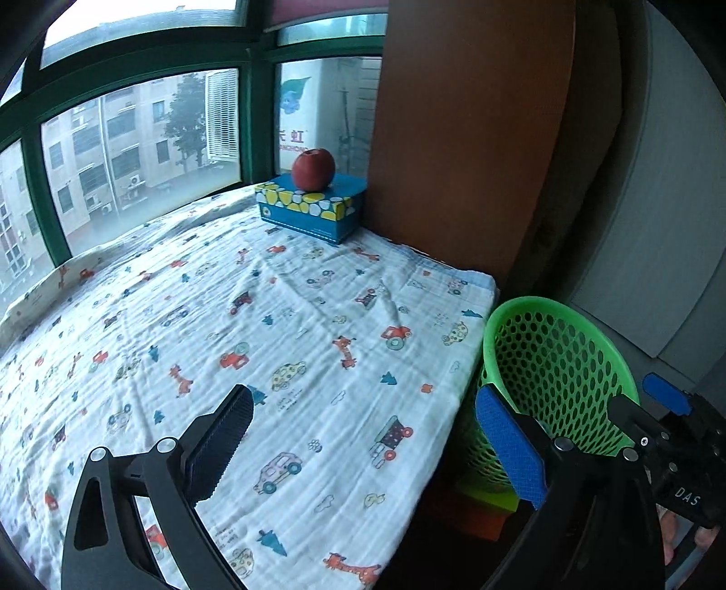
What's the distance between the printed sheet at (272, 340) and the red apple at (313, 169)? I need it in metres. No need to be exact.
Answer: Roughly 0.32 metres.
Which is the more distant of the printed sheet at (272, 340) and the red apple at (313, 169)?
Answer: The more distant is the red apple.
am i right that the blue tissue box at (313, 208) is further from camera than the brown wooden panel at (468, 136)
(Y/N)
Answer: Y
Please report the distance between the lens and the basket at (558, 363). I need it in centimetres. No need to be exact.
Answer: Looks like 38 centimetres.
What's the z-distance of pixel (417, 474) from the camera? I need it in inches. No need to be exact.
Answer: It's about 9 inches away.
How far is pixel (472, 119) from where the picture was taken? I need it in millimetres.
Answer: The camera is 321 millimetres from pixel (472, 119).
